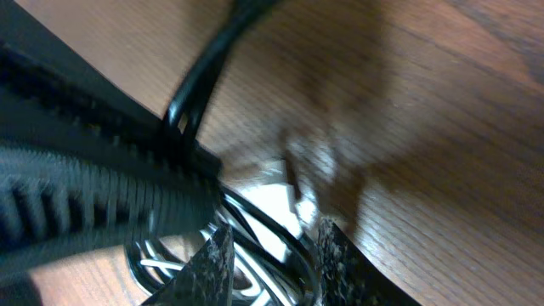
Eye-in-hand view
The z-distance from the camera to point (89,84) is 6.1 cm.
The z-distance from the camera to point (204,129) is 15.6 cm.
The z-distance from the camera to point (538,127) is 8.9 cm.
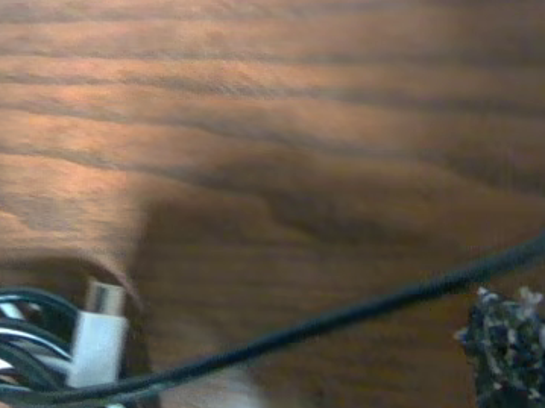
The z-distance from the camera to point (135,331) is 13.1 cm.
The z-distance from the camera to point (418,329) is 11.4 cm.
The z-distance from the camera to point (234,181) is 13.1 cm.
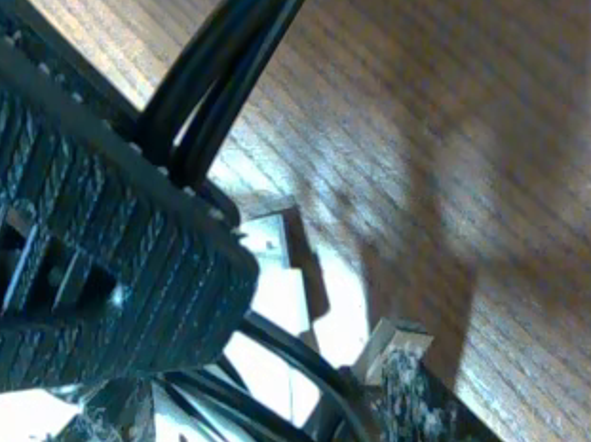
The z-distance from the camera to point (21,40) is 6.4 cm.
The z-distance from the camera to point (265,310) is 13.9 cm.
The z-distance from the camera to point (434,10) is 11.9 cm.
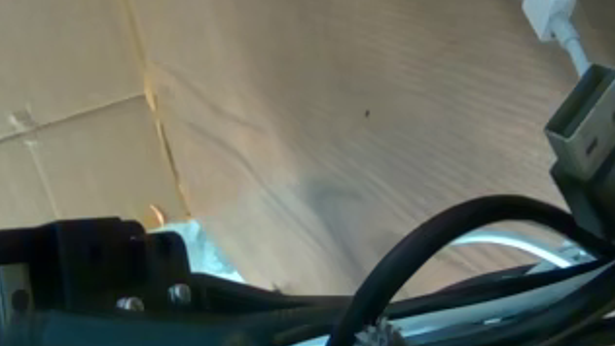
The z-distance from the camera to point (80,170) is 88.2 cm.
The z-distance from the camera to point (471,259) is 30.1 cm.
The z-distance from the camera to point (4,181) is 84.0 cm.
